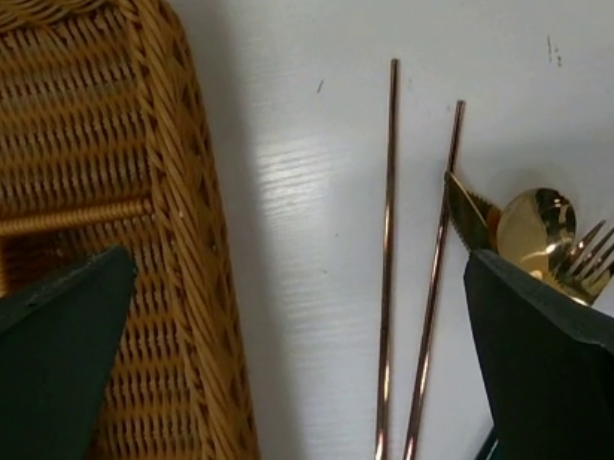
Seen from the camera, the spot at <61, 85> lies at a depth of 12.5 inches.
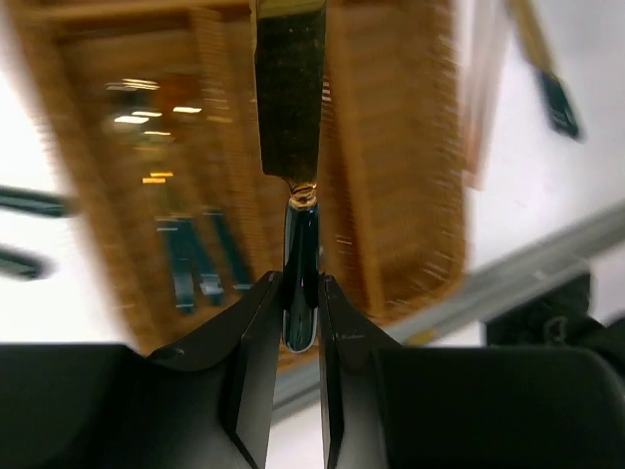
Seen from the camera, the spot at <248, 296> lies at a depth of 4.5 inches.
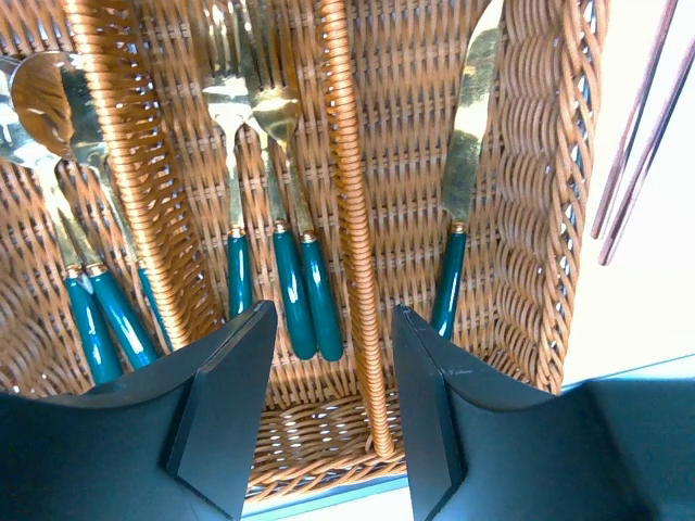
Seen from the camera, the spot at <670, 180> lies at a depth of 10.4 inches.
